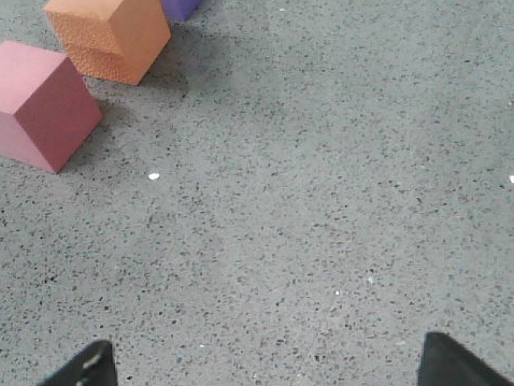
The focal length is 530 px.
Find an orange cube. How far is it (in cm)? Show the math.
Location: (112, 30)
Opposite edges: (57, 35), (170, 35)
Span in the image = 170 - 57 = 113 px
Actual span ≈ 8.7 cm
Distance = focal length × actual span / span in the image = 530 × 8.7 / 113 = 40.8 cm
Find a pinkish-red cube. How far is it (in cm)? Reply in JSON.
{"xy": [27, 105], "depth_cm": 34.2}
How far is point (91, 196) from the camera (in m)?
0.37
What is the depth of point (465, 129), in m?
0.35
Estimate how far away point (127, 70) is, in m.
0.41
